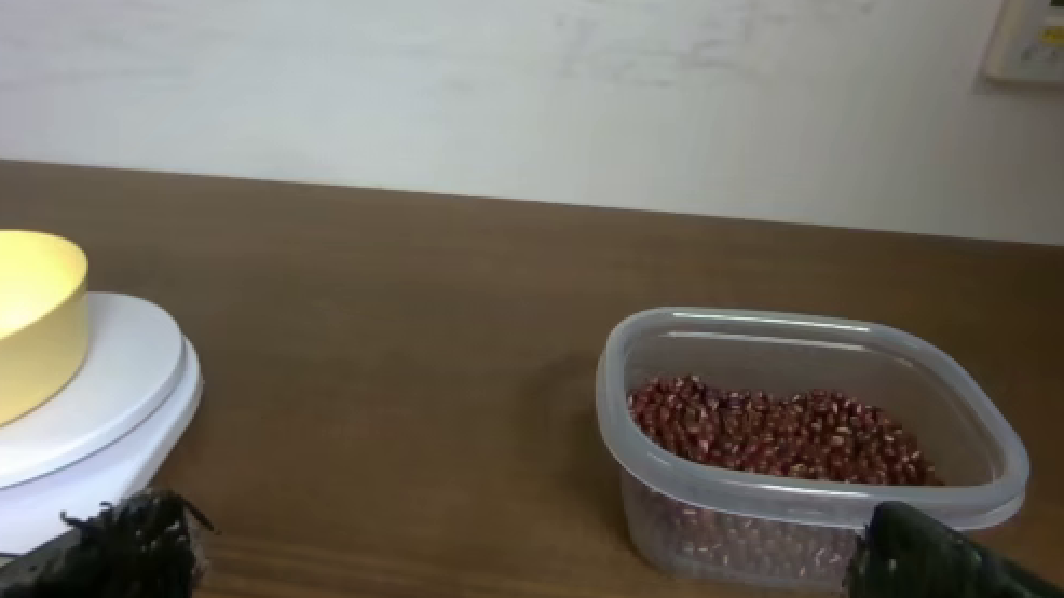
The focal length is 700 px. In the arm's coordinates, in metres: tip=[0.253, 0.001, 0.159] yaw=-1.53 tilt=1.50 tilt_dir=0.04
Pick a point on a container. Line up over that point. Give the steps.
Container: pixel (749, 527)
Where the gripper would land: below the picture
Error right in the picture ≈ 0.088 m
Error up in the picture ≈ 0.119 m
Picture right, in the arm's axes = (cos(yaw), sin(yaw)) = (cos(-1.53), sin(-1.53)) = (0.041, -0.999)
Picture up, in the arm's axes = (-sin(yaw), cos(yaw)) = (0.999, 0.041)
Move = error right · picture right + error up · picture up = 0.088 · (0.041, -0.999) + 0.119 · (0.999, 0.041) = (0.122, -0.083) m
New position = tip + move = (0.253, 0.001) + (0.122, -0.083) = (0.375, -0.082) m
Length of the move = √(0.122² + (-0.083)²) = 0.148 m
Lined up to begin with (within 0.02 m)? 0.148 ≥ 0.02, so no
